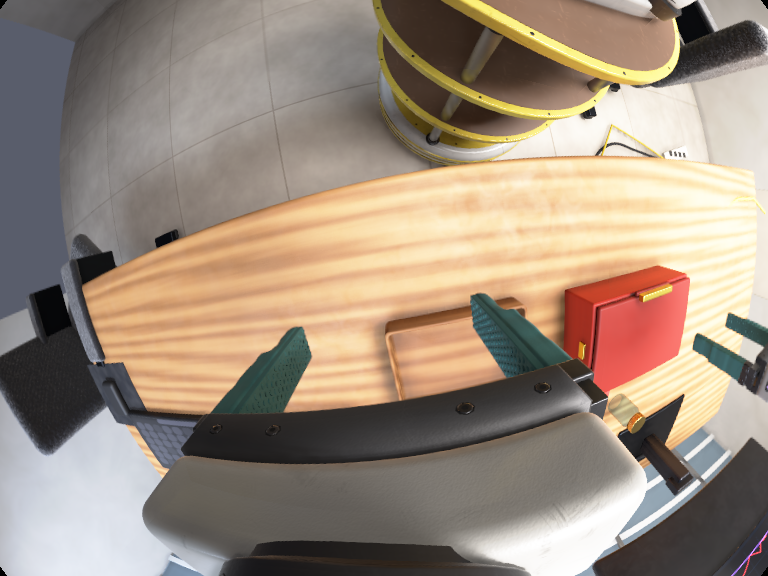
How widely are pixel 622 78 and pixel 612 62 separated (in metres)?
0.03

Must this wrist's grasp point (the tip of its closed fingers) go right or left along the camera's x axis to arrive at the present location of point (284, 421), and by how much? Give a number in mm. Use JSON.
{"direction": "left", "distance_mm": 30}

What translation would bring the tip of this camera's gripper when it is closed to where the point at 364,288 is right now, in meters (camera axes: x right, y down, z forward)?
(-0.033, -0.025, 0.260)

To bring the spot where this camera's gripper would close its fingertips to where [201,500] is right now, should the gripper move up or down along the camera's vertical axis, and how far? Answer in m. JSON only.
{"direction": "down", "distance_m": 0.020}

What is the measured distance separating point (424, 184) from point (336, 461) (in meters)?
0.40

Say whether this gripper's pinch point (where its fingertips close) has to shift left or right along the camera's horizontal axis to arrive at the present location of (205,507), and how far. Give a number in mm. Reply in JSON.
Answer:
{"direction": "left", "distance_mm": 40}

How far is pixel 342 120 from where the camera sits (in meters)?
1.03

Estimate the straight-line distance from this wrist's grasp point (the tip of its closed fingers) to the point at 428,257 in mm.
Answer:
264

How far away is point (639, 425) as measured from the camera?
1.323 ft

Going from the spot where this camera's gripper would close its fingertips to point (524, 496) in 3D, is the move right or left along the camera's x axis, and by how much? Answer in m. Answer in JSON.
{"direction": "right", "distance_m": 0.021}

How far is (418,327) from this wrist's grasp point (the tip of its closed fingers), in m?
0.23

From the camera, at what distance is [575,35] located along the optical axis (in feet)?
0.64

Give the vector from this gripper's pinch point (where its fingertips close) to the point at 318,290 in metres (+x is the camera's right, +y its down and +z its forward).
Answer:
(-0.107, -0.022, 0.263)

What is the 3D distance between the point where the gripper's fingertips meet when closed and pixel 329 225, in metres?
0.28

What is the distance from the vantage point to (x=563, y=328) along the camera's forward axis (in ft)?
1.49

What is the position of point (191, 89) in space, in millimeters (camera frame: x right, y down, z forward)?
(-981, -1012, 973)

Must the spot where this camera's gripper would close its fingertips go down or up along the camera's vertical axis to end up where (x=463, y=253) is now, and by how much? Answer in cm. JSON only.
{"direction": "up", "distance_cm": 7.9}

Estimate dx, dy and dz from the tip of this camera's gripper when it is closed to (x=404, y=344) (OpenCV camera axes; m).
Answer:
(0.031, 0.066, 0.277)

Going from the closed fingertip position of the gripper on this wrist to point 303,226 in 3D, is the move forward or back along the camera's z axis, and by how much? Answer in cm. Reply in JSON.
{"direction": "forward", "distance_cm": 23.8}

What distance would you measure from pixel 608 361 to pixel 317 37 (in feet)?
5.03
